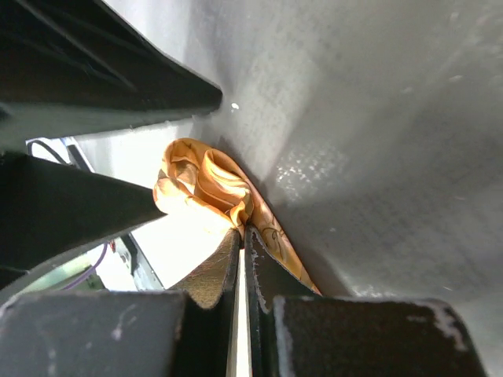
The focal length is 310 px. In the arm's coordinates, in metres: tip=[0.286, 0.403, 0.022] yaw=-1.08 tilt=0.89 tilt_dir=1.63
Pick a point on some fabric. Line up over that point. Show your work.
Fabric: pixel (201, 184)
Spot straight below the gripper: (254, 227)
Offset right in the image ≈ -0.019 m
Offset up in the image ≈ 0.022 m
Image right, in the arm's axes = (cos(yaw), sin(yaw)) = (cos(-1.08), sin(-1.08)) = (0.471, -0.882)
Image up, in the arm's axes = (-sin(yaw), cos(yaw)) = (0.882, 0.471)
Move = offset right · image right + offset up · image up = -0.019 · (0.471, -0.882) + 0.022 · (0.882, 0.471) = (0.010, 0.027) m
Target = tip + move = (0.286, 0.403) + (0.010, 0.027) = (0.296, 0.430) m
Distance to move = √(0.010² + 0.027²) = 0.029 m
Already lined up (within 0.02 m)? 0.029 ≥ 0.02, so no
